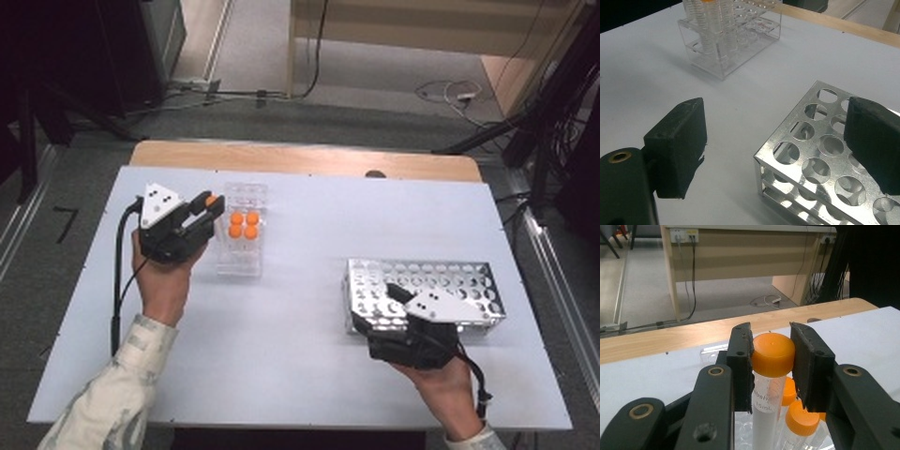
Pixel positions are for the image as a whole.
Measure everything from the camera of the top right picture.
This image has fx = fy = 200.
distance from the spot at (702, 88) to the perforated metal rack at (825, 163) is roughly 8.7 inches
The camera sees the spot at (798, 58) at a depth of 13.5 inches.
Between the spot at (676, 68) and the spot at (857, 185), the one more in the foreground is the spot at (857, 185).
